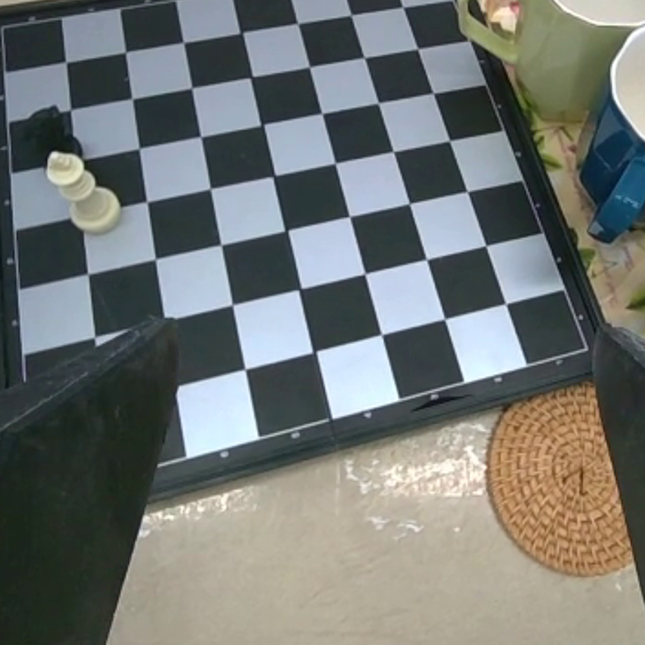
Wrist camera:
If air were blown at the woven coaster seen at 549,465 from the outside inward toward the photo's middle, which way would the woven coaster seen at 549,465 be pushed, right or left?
left

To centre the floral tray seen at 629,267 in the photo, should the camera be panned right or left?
right

